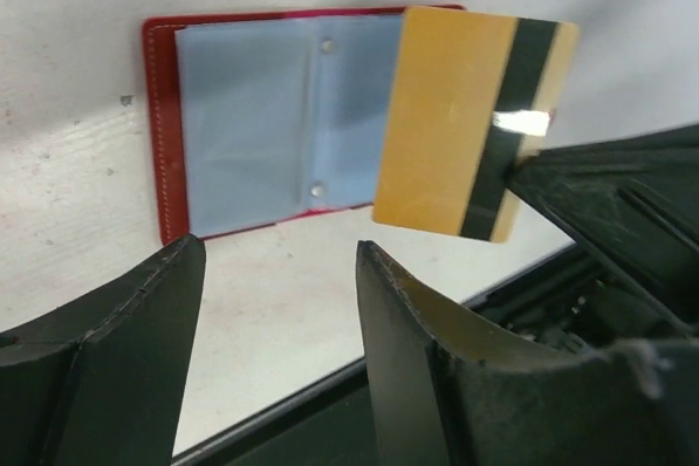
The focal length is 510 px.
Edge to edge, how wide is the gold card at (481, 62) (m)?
0.055

